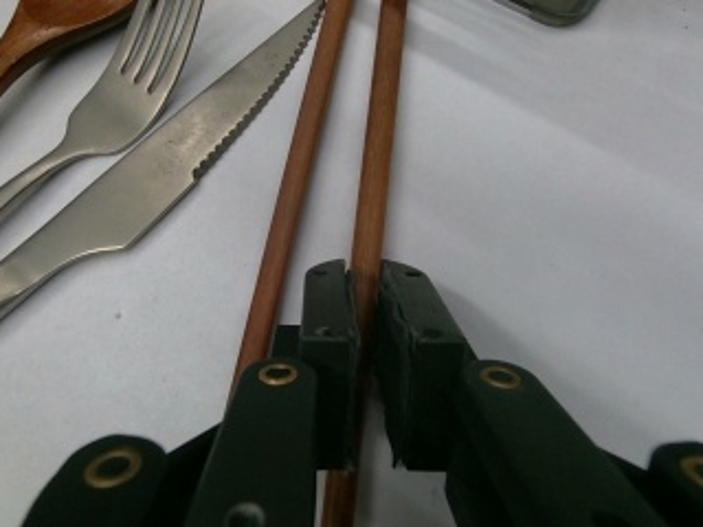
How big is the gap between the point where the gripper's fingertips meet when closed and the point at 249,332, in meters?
0.025

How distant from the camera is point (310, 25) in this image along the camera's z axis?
0.466 ft

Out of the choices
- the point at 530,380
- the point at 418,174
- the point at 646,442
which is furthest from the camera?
the point at 418,174

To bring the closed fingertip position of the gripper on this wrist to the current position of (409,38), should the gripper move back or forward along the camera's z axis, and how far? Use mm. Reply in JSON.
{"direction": "forward", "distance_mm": 30}

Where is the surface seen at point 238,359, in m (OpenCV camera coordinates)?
(-0.026, 0.022, 0.107)

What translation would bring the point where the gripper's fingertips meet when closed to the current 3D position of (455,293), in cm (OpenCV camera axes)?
(2.4, 0.0, 0.1)

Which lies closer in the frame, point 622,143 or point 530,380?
point 530,380

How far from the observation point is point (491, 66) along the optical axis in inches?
5.48

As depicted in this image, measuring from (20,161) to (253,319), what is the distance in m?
0.083

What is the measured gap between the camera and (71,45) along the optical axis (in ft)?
0.456

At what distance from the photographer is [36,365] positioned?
106 millimetres

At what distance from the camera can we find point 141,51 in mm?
131

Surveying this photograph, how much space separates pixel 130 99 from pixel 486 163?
100 millimetres

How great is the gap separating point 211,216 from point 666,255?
0.364ft

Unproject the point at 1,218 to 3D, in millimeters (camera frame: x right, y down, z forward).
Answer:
(-92, -12, 118)

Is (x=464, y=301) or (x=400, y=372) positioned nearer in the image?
(x=400, y=372)

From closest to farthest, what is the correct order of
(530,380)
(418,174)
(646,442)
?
1. (530,380)
2. (646,442)
3. (418,174)

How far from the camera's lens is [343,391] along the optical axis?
0.073m

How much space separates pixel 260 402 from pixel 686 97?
0.470 ft

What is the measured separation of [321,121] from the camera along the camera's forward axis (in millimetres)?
130

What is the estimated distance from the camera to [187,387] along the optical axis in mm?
104

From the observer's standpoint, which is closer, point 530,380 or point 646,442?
point 530,380

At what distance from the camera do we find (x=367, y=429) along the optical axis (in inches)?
3.44

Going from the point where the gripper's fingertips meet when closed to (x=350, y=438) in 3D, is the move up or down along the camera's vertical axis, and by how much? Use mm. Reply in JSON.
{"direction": "down", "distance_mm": 21}

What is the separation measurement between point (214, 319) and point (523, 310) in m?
0.071

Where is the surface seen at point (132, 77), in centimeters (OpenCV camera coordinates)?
(-6.3, -5.3, 13.2)

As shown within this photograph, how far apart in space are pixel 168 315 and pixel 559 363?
8.9 cm
